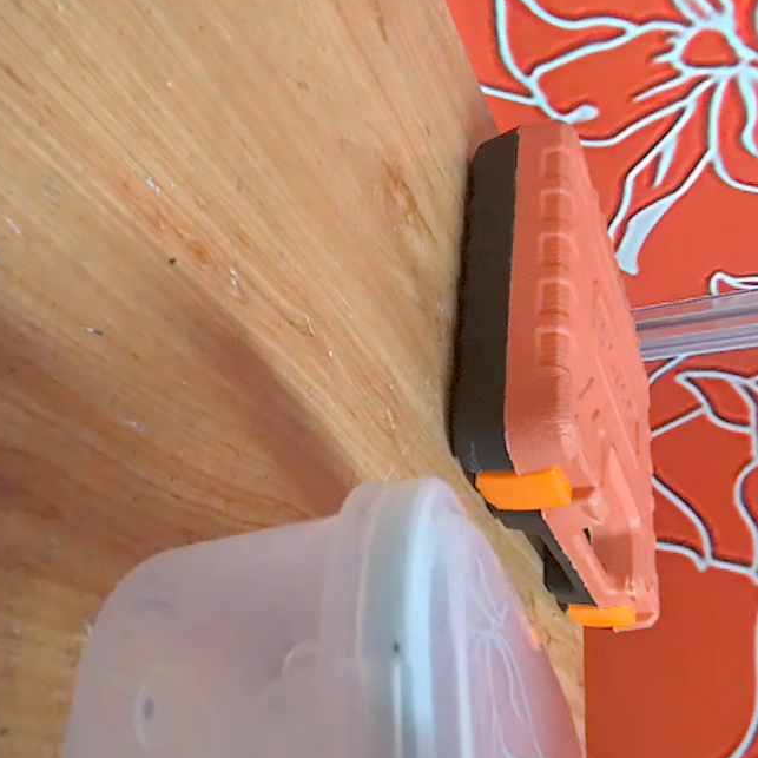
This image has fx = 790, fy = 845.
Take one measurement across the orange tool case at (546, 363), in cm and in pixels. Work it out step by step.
Real span ≈ 26.3 cm
Edges: (535, 124), (557, 600)
Apparent span = √((557 − 535)² + (600 − 124)²) = 477 px
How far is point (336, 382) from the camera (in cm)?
27.4
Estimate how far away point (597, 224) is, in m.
0.452
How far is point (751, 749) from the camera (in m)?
0.580
